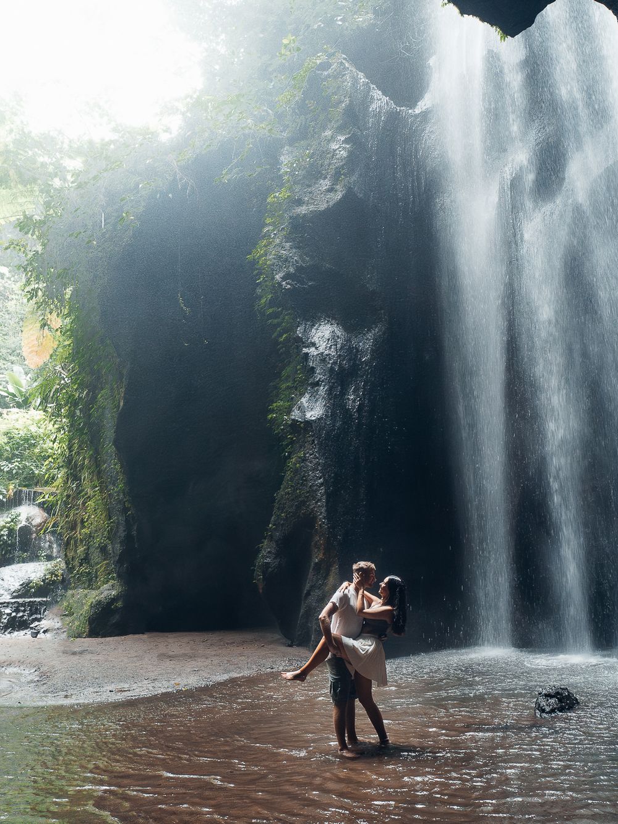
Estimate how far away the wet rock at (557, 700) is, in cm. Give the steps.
Edges: (534, 707), (578, 699)
Real span ≈ 36.9 cm
Span in pixels = √((578 − 534)² + (707 − 699)²) = 45 px
Focal length ≈ 710 px
Depth = focal length × real span / span in pixels = 710 × 36.9 / 45 = 582.2 cm
